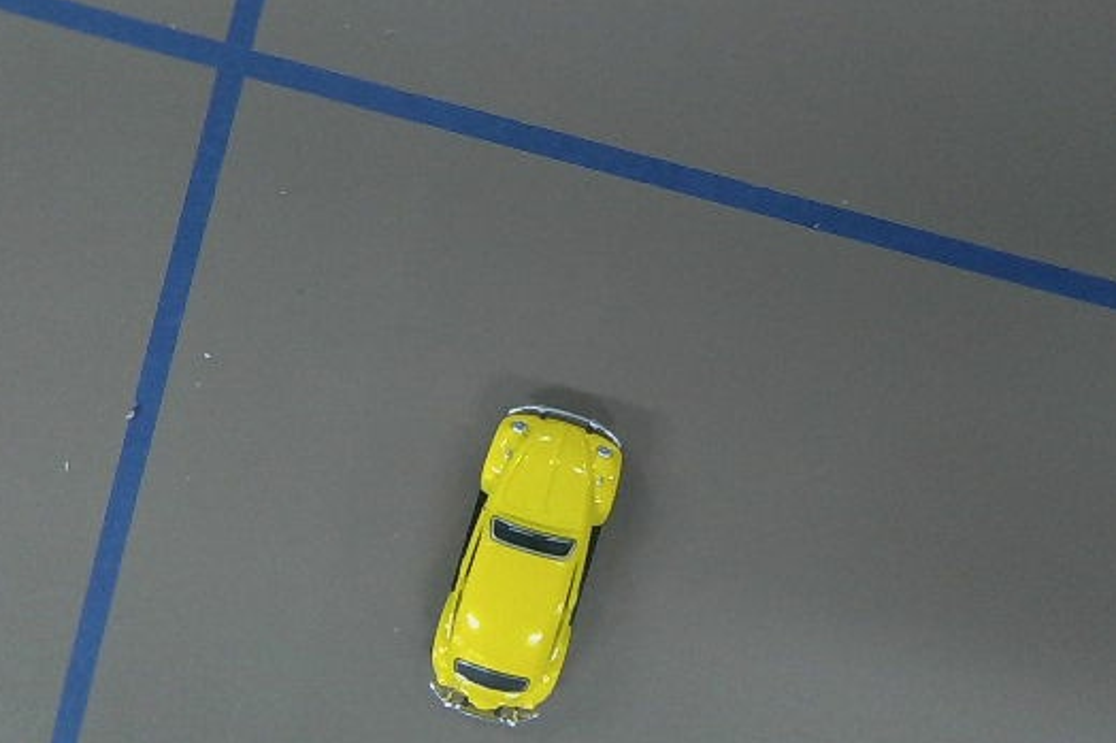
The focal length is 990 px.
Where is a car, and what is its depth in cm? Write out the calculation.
Location: (552, 463)
Edges: (481, 718), (568, 413)
Size in pixels = √((568 − 481)² + (718 − 413)²) = 317 px
Real size ≈ 11.5 cm
Depth = focal length × real size / size in pixels = 990 × 11.5 / 317 = 35.9 cm
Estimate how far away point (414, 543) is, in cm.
37.4
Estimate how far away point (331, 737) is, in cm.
37.8
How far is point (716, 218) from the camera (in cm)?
36.7
